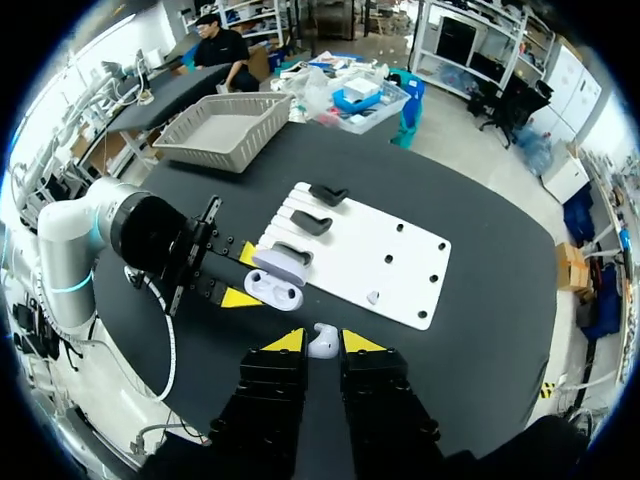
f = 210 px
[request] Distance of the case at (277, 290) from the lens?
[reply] around 17 cm
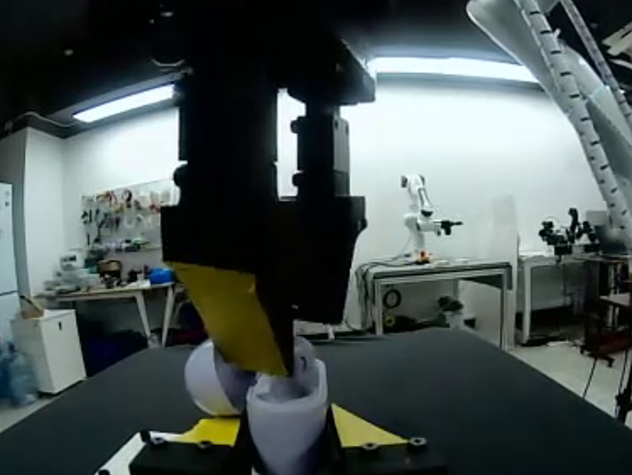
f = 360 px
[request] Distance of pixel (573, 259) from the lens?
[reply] around 233 cm
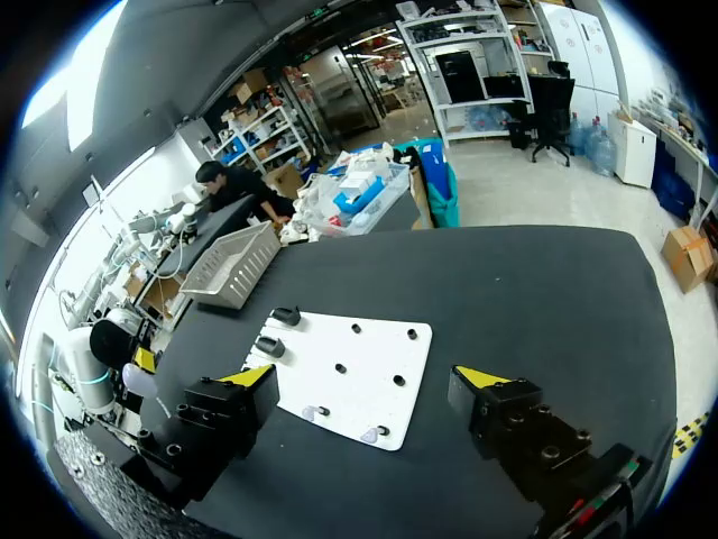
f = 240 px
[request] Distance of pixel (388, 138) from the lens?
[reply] around 342 cm
